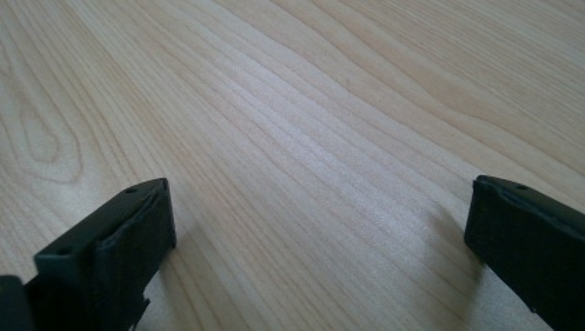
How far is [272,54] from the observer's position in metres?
0.132

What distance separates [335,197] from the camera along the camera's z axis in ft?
0.334

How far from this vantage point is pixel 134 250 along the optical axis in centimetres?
6.3

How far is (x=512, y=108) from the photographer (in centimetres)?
11.9

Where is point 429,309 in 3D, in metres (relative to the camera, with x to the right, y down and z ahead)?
(0.040, 0.042, 0.087)

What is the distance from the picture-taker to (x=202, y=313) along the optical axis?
0.281ft

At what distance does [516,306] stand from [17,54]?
0.698 ft

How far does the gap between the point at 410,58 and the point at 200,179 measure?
10.2cm

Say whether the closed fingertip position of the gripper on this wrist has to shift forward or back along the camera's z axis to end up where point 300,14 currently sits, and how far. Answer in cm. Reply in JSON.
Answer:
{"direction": "forward", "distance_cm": 3.2}

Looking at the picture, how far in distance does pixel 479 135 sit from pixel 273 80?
8.3 cm

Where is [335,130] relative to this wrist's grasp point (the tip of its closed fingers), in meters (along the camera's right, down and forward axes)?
(0.008, -0.020, 0.002)

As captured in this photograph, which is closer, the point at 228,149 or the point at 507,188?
the point at 507,188

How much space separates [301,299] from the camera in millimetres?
88

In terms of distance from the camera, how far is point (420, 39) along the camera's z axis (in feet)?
0.449

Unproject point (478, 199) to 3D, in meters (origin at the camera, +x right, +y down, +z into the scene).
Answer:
(0.049, 0.009, 0.079)

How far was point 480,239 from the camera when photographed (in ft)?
0.258

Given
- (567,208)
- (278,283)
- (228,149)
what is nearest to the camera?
(567,208)

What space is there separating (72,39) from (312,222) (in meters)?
0.137

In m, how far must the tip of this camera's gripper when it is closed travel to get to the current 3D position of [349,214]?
0.019

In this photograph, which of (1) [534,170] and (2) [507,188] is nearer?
(2) [507,188]

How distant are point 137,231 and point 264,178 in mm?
49

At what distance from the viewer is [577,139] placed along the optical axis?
0.112 metres

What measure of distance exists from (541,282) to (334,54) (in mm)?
107

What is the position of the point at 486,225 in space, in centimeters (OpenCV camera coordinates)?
(5.0, 1.6, 7.7)

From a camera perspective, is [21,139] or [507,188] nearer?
[507,188]

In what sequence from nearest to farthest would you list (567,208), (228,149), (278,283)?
(567,208), (278,283), (228,149)

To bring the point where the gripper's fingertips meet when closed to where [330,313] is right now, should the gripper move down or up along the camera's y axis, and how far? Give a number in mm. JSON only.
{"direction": "down", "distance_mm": 36}
